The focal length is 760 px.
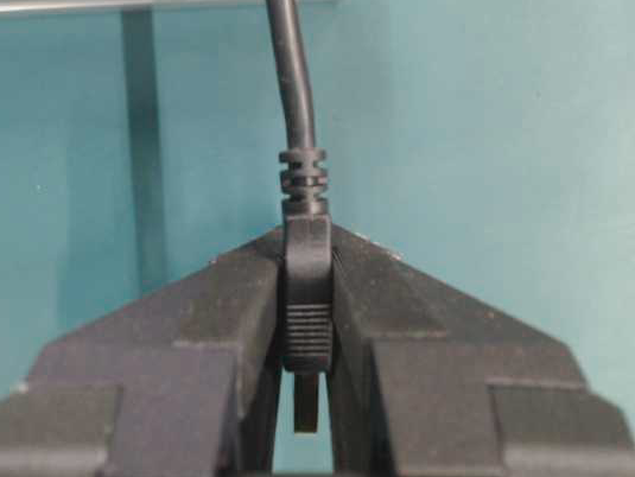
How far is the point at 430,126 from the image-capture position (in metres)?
0.175

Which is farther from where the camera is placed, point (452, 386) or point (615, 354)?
point (615, 354)

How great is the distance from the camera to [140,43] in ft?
0.538

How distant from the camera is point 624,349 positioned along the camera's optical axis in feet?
0.619

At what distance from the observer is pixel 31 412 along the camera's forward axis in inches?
2.66

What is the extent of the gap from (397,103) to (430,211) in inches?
1.03

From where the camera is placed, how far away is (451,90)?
175mm

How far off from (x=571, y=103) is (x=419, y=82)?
0.121 ft

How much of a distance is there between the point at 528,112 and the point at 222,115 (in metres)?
0.071

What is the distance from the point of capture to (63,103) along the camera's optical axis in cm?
16.3

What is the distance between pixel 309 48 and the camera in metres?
0.169

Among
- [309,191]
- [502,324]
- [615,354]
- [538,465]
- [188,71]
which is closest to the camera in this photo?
[538,465]

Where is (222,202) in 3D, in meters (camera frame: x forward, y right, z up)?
(0.171, -0.022, 0.008)

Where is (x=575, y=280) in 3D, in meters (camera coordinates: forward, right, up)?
(0.185, 0.062, -0.010)

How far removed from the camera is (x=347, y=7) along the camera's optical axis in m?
0.169

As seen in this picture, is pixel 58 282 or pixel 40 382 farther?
pixel 58 282
